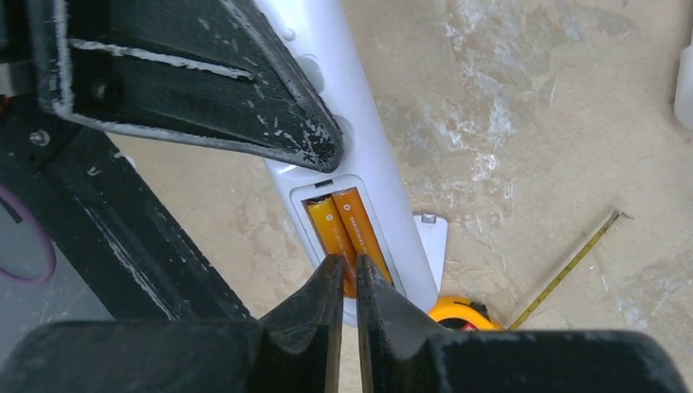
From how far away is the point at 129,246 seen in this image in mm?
351

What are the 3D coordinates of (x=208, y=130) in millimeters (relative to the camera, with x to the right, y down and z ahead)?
(-43, -20, 128)

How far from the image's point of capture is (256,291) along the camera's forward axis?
1.091 feet

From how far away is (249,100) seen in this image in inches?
4.82

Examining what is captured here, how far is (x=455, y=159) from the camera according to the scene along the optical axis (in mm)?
286

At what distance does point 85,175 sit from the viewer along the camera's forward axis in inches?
13.77

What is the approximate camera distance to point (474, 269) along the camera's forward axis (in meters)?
0.295

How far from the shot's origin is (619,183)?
0.267 meters

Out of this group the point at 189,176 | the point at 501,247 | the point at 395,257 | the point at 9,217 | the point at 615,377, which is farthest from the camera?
the point at 9,217

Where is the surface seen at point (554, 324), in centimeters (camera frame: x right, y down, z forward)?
(14.8, 9.1, 28.9)

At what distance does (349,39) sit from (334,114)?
0.080 ft

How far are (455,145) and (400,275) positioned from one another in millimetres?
155

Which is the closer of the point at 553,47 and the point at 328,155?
the point at 328,155

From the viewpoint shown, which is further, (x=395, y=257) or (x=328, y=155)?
(x=395, y=257)

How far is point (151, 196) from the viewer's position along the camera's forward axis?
1.119 feet

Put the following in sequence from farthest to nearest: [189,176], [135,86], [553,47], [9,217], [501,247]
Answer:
1. [9,217]
2. [189,176]
3. [501,247]
4. [553,47]
5. [135,86]

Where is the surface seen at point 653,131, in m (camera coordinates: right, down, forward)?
(0.198, -0.042, 0.258)

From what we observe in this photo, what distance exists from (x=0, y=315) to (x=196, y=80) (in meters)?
0.415

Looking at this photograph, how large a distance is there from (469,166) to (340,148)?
180mm

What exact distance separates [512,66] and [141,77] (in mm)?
231

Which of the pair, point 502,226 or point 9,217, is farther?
point 9,217

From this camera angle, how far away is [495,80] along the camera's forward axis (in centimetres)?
27.3

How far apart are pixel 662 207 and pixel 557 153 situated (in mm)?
75
